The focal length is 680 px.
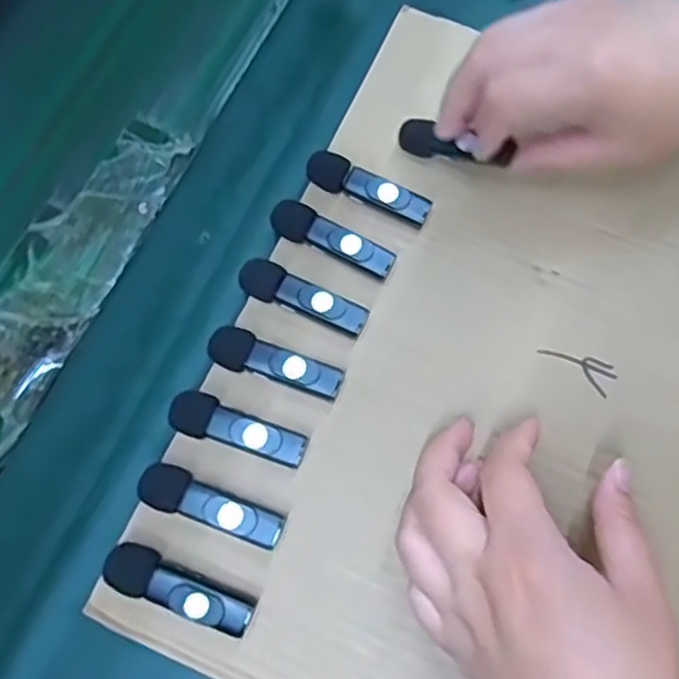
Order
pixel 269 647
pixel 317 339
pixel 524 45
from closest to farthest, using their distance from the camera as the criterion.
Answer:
pixel 524 45 < pixel 269 647 < pixel 317 339

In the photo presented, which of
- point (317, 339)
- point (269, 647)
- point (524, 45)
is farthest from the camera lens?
point (317, 339)

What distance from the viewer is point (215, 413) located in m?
0.325

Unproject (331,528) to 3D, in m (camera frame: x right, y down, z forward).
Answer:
(-0.003, 0.084, 0.321)

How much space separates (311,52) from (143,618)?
295 mm

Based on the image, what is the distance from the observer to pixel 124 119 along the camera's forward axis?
1.312 feet

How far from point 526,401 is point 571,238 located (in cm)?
8.9

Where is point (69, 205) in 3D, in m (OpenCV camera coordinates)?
(-0.146, -0.074, 0.384)

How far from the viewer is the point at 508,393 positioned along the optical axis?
330 mm

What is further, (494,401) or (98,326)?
(98,326)

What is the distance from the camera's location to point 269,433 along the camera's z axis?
0.320 metres

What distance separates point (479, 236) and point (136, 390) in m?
0.187

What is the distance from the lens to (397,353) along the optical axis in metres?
0.337

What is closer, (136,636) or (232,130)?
(136,636)

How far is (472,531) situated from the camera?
0.274 m

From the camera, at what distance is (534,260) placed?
34.3 cm

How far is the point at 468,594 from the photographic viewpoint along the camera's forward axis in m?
0.274

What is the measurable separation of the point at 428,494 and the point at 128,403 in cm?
15.4

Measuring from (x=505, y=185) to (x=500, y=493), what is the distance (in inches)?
6.47

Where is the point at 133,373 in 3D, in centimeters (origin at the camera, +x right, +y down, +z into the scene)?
(-10.0, 1.5, 35.1)

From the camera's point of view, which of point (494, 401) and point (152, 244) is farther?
point (152, 244)

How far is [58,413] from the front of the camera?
1.164 feet

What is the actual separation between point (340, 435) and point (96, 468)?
0.377ft
